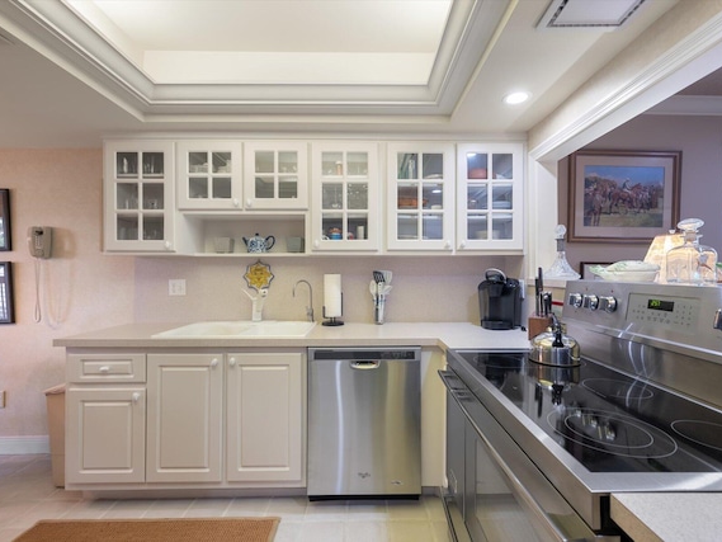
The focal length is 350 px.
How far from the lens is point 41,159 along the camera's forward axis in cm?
262

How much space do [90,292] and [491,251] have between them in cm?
287

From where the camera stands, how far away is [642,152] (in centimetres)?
233

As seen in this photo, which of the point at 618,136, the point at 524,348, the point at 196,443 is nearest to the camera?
the point at 524,348

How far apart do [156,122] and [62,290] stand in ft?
4.95

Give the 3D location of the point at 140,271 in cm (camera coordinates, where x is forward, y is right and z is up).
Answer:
(260, -160, 0)

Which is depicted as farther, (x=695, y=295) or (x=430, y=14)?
(x=430, y=14)

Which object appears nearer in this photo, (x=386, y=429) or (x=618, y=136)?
(x=386, y=429)

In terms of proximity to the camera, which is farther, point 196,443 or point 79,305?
point 79,305

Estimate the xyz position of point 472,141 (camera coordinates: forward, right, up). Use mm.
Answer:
(2230, 721, 831)

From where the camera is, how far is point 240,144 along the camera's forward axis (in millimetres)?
2224

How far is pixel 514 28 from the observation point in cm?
123

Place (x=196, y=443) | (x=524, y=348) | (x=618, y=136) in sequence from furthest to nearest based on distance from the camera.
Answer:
(x=618, y=136)
(x=196, y=443)
(x=524, y=348)

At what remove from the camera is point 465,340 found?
6.03 feet

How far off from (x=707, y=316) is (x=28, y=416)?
3.90 m

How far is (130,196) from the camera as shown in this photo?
2312 millimetres

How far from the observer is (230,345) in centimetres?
193

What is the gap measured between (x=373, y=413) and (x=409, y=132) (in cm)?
169

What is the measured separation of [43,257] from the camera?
2.58 metres

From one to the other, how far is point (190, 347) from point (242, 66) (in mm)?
1609

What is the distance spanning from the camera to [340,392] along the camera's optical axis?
6.21 feet

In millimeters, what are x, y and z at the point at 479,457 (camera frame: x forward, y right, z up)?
(1114, 381, -599)

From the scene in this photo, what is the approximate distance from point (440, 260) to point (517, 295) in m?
0.58
